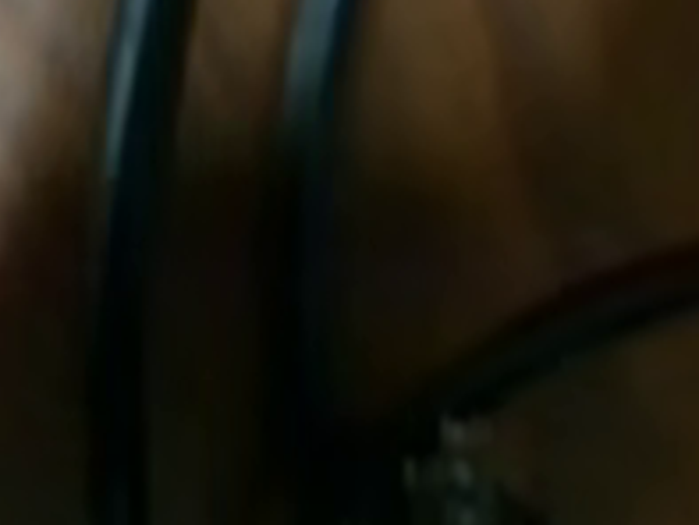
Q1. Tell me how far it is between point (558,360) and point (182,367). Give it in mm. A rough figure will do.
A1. 31

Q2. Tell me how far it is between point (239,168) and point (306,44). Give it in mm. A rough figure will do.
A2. 11

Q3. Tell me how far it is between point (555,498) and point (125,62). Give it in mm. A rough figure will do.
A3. 54

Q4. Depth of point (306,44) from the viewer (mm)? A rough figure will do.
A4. 85

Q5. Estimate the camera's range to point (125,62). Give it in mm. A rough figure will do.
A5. 82

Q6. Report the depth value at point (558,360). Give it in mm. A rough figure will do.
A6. 101

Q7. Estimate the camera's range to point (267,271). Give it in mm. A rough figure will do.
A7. 93

